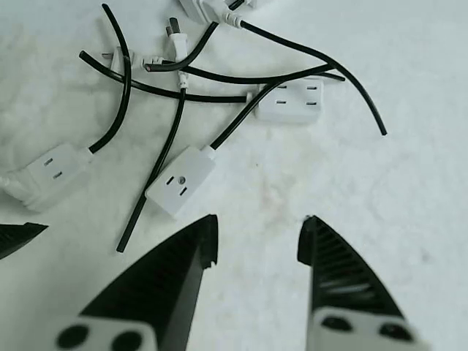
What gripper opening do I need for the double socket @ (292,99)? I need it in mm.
Best guess: 30 mm.
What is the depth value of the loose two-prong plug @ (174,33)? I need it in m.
0.251 m.
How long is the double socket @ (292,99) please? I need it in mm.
I'd put the double socket @ (292,99) at 44 mm.
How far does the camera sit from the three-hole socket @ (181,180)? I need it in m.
Looks like 0.228 m.
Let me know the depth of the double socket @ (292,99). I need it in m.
I'd say 0.238 m.
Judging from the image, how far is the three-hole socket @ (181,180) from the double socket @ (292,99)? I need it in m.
approx 0.099 m
